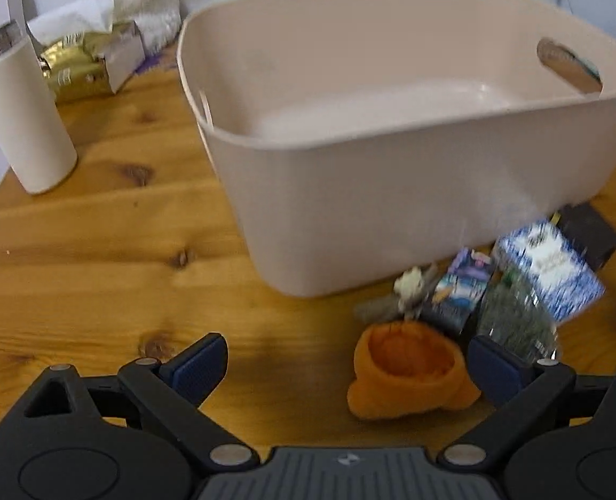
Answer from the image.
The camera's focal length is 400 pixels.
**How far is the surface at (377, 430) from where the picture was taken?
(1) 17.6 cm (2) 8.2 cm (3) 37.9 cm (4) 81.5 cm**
(1) 17.6 cm

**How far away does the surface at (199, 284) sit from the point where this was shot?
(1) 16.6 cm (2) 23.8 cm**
(2) 23.8 cm

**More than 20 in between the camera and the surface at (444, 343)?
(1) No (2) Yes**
(1) No

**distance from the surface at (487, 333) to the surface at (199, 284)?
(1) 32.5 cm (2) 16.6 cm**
(2) 16.6 cm

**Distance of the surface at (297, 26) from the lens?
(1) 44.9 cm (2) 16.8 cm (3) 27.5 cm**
(3) 27.5 cm

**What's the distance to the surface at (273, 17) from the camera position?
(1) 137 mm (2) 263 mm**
(2) 263 mm

